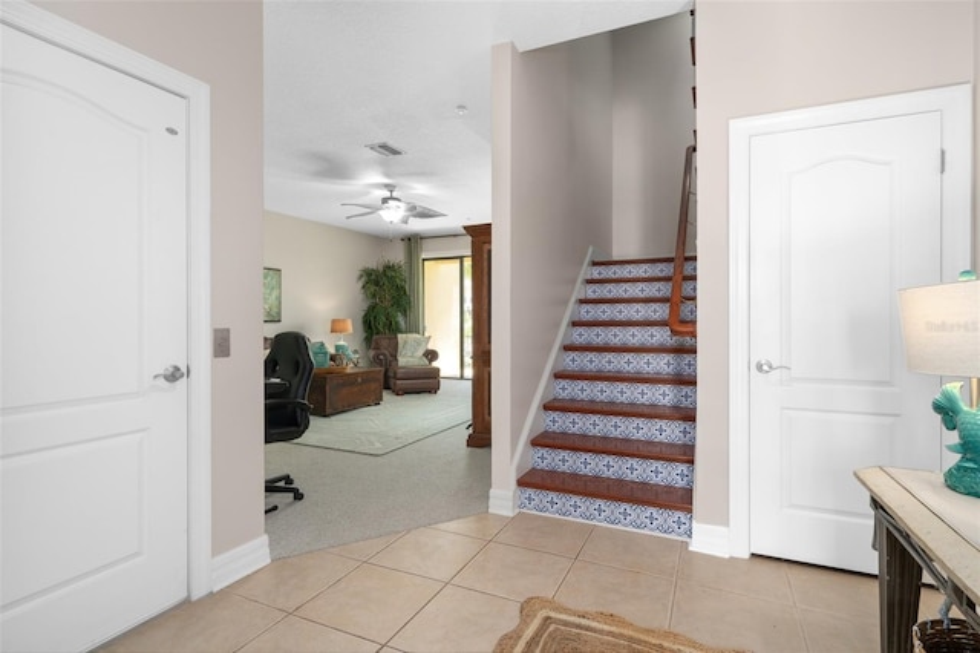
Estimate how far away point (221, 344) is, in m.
2.172
